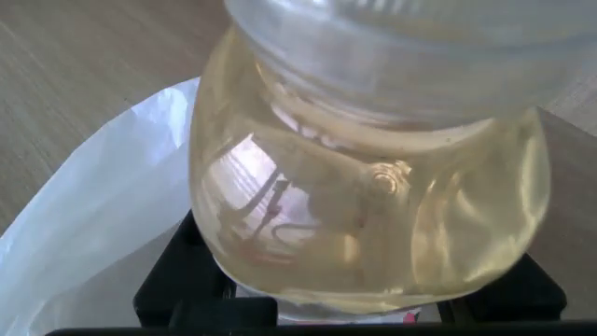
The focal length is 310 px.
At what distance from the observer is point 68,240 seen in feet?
0.71

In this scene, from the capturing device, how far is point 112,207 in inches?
8.85

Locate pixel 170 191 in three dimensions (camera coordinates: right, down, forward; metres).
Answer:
(-0.097, 0.020, 0.233)

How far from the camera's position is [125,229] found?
0.23m

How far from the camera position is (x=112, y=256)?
0.22 metres

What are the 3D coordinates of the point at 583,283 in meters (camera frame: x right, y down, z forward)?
(0.180, 0.074, 0.188)

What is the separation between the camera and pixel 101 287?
0.21 meters

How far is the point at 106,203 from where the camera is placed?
8.83 inches

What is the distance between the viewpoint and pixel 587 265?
7.62 inches

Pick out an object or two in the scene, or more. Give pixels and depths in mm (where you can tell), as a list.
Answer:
- bottle [374,205]
- bag [103,232]: 221 mm

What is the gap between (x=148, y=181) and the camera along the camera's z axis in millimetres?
230
